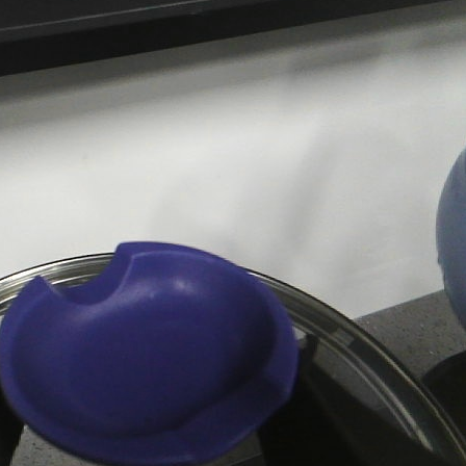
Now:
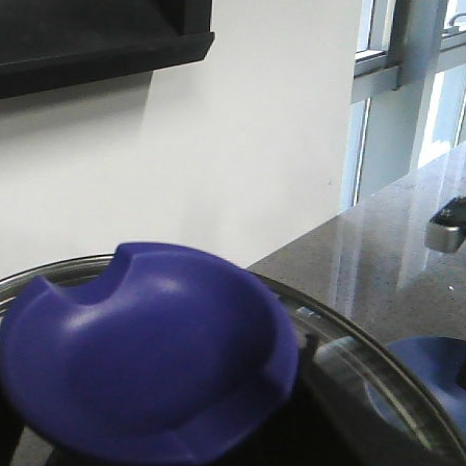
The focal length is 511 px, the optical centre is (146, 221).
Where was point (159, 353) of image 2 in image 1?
moved
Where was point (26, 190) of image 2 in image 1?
[348, 124]
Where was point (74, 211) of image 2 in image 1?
[390, 153]
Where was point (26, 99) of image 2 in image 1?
[371, 24]
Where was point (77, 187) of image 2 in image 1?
[399, 127]
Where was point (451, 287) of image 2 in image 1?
out of view
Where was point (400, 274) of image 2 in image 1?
out of view
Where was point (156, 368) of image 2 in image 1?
moved
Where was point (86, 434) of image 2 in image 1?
on the gripper
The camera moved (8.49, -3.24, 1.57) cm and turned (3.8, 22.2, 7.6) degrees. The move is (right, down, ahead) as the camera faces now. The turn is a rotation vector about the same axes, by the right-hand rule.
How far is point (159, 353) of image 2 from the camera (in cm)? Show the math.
Same point in image 1: it moved, so can't triangulate
Depth ≈ 10.2 cm
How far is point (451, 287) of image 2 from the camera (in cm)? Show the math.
Same point in image 1: out of view, so can't triangulate
Depth ≈ 63.4 cm
